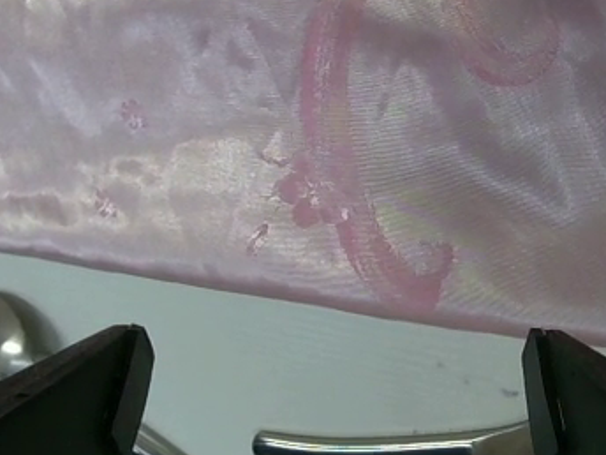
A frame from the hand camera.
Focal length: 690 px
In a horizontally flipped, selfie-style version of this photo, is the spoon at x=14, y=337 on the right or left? Right
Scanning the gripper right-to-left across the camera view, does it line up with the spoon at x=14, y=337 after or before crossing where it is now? After
